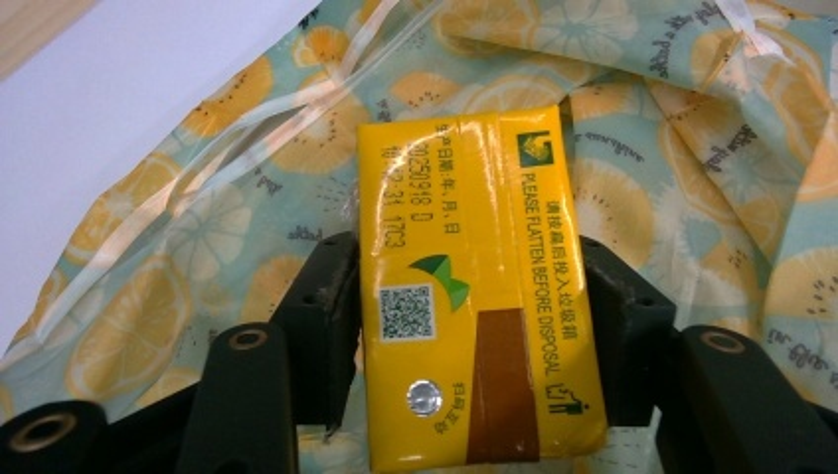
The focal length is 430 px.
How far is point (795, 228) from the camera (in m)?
0.123
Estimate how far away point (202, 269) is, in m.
0.165
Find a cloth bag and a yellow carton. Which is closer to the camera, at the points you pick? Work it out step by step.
Cloth bag: at (690, 83), depth ≈ 13.6 cm
Yellow carton: at (485, 392), depth ≈ 7.6 cm
Depths: 7.6 < 13.6
Answer: yellow carton
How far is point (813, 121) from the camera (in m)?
0.124
